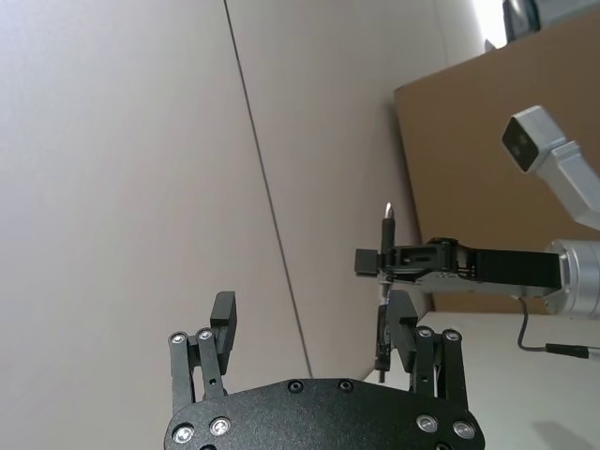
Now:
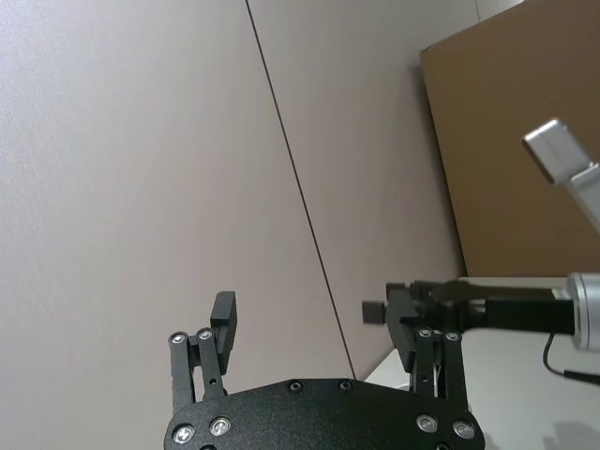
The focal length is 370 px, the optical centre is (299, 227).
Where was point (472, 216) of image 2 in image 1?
hidden
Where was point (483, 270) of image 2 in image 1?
[449, 304]
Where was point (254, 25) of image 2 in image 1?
[235, 44]
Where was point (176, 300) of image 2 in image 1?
[131, 316]
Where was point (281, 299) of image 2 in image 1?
[246, 323]
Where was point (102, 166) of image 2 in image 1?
[61, 165]
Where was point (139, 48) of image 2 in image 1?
[114, 50]
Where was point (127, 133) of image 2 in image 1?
[92, 134]
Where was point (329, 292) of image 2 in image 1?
[296, 319]
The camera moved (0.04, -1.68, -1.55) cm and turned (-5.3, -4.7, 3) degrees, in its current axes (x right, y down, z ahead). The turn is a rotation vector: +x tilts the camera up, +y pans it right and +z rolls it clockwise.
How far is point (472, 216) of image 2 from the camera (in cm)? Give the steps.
Match in image 1: hidden, so can't triangulate
Estimated depth ≈ 78.9 cm
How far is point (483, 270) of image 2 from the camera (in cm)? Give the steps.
Match in image 1: (449, 304)
Lens distortion: small
With the camera's turn undone = (449, 304) rotated by (5.3, 4.7, -3) degrees = (486, 262)
Shift in y = 262 − 270 = -8 px, too small to triangulate
Estimated depth ≈ 81.4 cm
